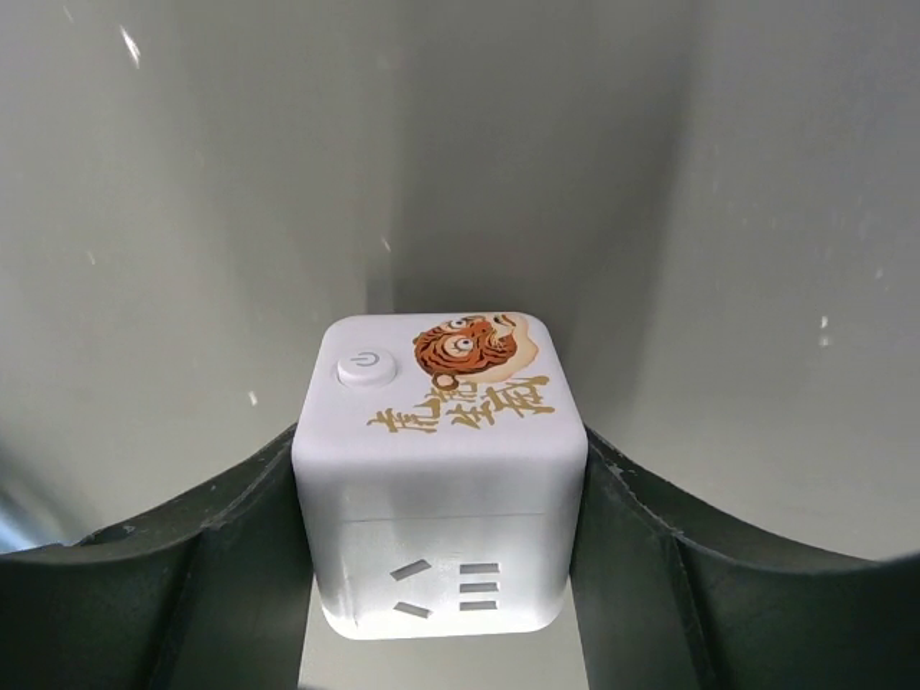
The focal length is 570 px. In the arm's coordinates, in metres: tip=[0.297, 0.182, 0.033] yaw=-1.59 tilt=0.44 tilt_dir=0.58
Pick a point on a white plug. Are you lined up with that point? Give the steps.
White plug: pixel (442, 442)
Spot straight below the gripper: (445, 426)
Gap right in the image ≈ 0.010 m
Gap up in the image ≈ 0.025 m (measured in the arm's xy plane; from this camera angle, the point appears below the landing spot)
Image right, in the arm's axes = (cos(yaw), sin(yaw)) = (cos(-1.59), sin(-1.59)) = (-0.019, -1.000)
Image up, in the arm's axes = (-sin(yaw), cos(yaw)) = (1.000, -0.019)
Move = gap right · image right + gap up · image up = 0.010 · (-0.019, -1.000) + 0.025 · (1.000, -0.019) = (0.025, -0.010) m
Target = tip + move = (0.297, 0.182) + (0.025, -0.010) = (0.322, 0.172) m
Distance to move = √(0.025² + (-0.010)²) = 0.027 m
Lined up (within 0.02 m)? 0.027 ≥ 0.02, so no
